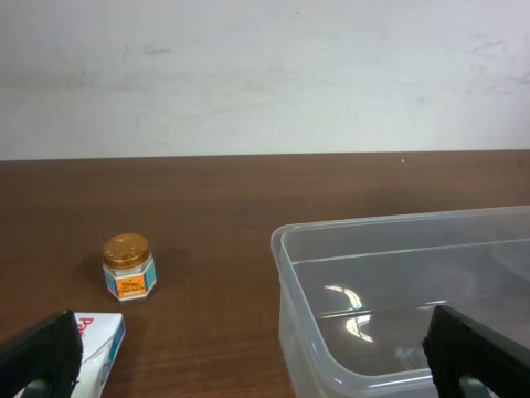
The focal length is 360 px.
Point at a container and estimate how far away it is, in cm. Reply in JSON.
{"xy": [370, 270], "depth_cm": 29.6}
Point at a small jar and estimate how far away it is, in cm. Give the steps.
Pixel: (129, 266)
Edges: (123, 235), (134, 299)
Apparent span = √((134 − 123)² + (299 − 235)²) = 65 px
True span ≈ 5.8 cm
Depth = focal length × true span / apparent span = 360 × 5.8 / 65 = 32.1 cm
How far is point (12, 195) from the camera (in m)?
0.478
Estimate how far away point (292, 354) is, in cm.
27.0
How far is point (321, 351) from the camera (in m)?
0.172
